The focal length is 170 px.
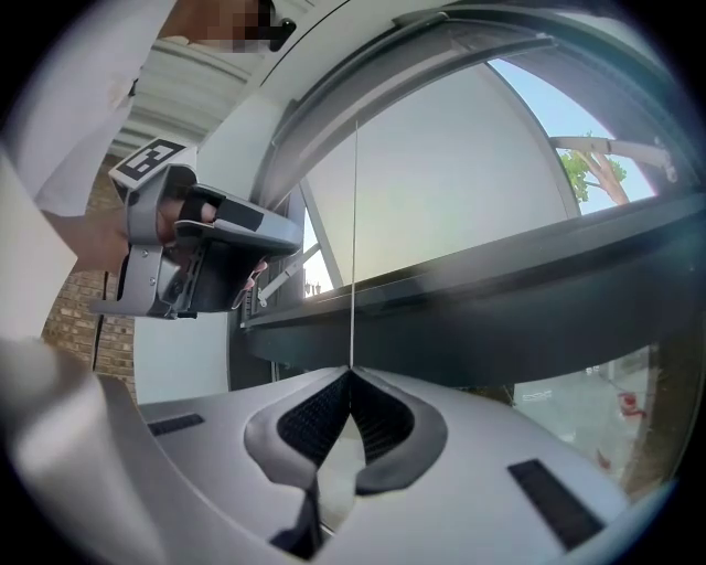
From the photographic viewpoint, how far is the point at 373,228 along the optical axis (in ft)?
1.739

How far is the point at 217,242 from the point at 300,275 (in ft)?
1.473

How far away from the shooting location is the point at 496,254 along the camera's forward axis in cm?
9.0

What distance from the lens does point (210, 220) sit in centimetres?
10.2

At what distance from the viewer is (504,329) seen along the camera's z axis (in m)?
0.089

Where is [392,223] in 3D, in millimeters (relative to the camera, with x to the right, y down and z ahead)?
(124, -187, 491)

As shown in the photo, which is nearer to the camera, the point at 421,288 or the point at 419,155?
the point at 421,288

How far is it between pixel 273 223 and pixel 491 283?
17.0 cm

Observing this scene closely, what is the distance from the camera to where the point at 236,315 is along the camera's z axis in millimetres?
392

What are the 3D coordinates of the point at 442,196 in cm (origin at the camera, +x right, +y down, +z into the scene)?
(24.7, -23.7, 39.2)

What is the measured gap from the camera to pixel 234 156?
48.2 cm

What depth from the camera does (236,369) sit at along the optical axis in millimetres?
358

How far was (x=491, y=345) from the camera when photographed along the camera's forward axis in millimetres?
93

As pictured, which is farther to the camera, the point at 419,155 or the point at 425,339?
the point at 419,155

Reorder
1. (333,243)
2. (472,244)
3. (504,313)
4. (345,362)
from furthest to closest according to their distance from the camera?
(333,243) > (472,244) > (345,362) > (504,313)

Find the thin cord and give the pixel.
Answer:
[354, 265]

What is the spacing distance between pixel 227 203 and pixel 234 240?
3.0cm

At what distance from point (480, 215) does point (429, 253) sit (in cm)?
16.9
